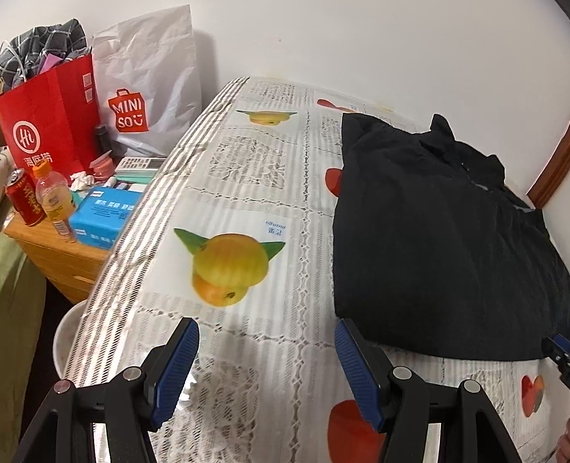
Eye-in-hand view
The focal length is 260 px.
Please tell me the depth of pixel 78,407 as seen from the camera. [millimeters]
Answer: 46mm
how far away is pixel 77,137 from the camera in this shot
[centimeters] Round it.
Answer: 35cm
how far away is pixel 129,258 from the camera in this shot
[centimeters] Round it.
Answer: 17cm
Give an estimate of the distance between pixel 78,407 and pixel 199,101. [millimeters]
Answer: 559mm
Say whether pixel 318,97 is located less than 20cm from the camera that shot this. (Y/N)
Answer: N
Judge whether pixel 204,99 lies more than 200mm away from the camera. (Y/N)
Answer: Y
